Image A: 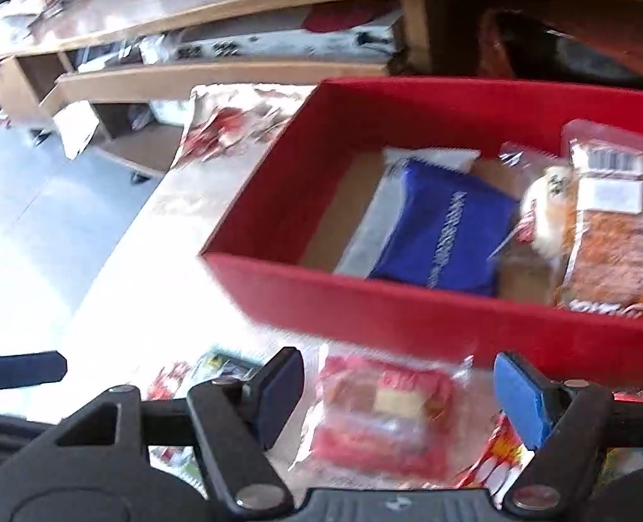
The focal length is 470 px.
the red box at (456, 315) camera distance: 20.8 centimetres
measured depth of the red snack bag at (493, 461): 19.8 centimetres
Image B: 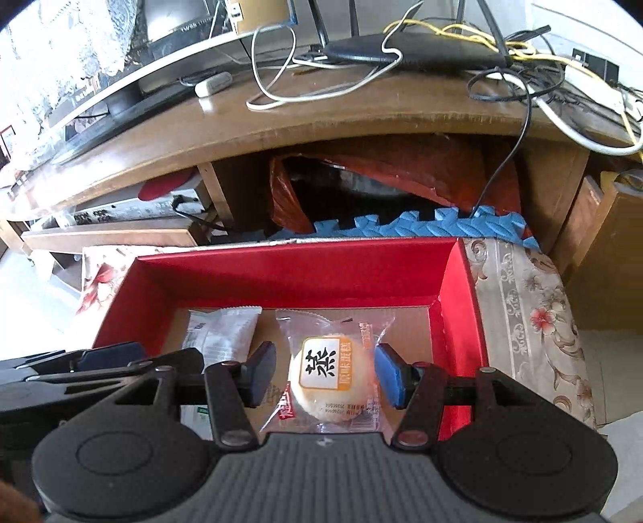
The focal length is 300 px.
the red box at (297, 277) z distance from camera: 23.5 centimetres
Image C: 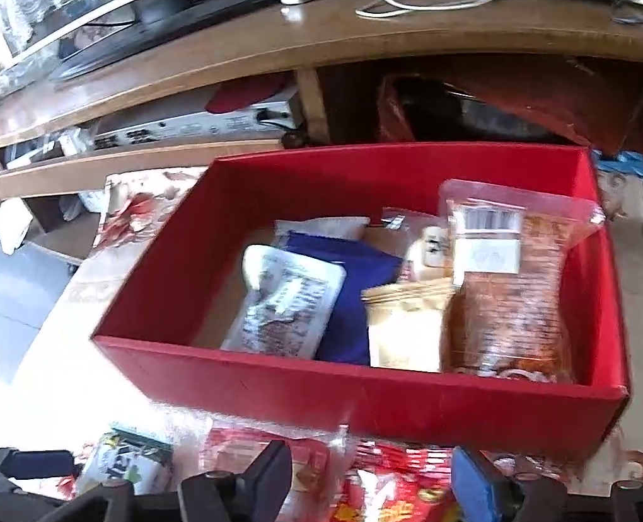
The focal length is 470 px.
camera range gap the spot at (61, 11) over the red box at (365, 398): 46.2 centimetres
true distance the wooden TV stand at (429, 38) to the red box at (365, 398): 27.3 centimetres
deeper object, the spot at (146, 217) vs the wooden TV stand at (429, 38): The spot at (146, 217)
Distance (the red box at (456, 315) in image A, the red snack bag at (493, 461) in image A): 7.3 centimetres
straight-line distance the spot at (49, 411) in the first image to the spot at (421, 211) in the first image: 32.1 centimetres
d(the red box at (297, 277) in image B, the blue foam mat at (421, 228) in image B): 15.2 centimetres
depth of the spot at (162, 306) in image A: 34.7 centimetres
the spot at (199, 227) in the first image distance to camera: 39.1 centimetres
